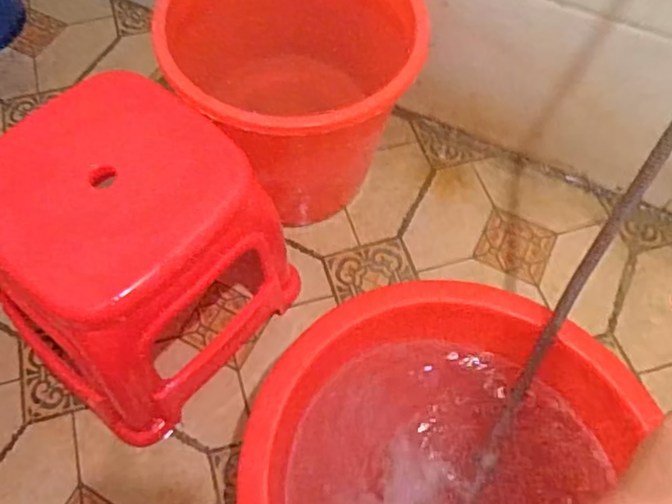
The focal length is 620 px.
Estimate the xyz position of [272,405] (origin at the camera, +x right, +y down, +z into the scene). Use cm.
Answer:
(-6.6, 15.6, 64.6)

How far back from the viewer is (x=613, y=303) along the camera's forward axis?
0.88 m

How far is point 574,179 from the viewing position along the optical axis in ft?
3.10

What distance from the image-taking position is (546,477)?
727 millimetres

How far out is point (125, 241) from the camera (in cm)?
57.6

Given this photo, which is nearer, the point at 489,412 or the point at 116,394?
the point at 116,394

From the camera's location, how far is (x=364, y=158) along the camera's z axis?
2.564ft

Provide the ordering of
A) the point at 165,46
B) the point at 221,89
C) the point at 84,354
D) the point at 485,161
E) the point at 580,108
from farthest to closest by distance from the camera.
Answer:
the point at 485,161, the point at 580,108, the point at 221,89, the point at 165,46, the point at 84,354

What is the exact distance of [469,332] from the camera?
0.72 meters

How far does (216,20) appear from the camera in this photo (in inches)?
28.01

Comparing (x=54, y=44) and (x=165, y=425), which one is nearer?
(x=165, y=425)

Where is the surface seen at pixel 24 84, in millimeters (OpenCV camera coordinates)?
(-512, -274, 958)

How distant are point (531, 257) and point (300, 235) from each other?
1.063ft

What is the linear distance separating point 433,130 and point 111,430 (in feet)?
2.08

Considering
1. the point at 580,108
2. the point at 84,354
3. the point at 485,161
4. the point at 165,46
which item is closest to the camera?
the point at 84,354

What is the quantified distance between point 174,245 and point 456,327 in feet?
1.10

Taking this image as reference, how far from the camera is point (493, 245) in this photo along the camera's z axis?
90.5cm

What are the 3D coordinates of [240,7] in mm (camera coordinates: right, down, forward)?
(-114, -294, 720)

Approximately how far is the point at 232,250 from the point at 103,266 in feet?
0.44

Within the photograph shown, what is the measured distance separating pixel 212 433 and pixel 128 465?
0.10 m

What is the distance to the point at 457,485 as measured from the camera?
68.9 cm

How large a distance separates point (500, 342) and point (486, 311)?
0.04m
